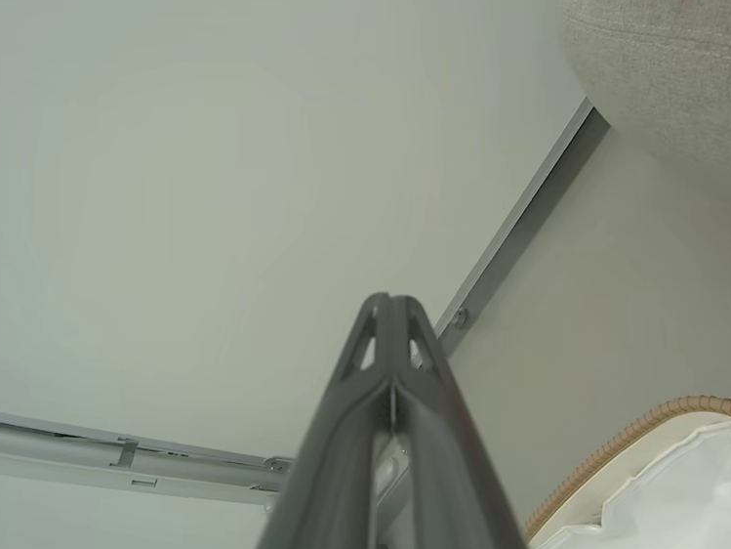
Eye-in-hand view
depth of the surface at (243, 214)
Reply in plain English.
Estimated at 0.667 m.
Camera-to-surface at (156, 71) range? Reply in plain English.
0.557 m, roughly.
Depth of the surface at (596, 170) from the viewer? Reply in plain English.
It's about 0.701 m away.
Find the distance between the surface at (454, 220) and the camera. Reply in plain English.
I'd say 0.723 m.
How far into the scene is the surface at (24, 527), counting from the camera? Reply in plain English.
Its depth is about 0.632 m.
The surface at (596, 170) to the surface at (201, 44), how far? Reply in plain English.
Approximately 0.568 m.
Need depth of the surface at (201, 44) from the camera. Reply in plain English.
Roughly 0.549 m.
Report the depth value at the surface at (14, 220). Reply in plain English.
It's about 0.613 m away.
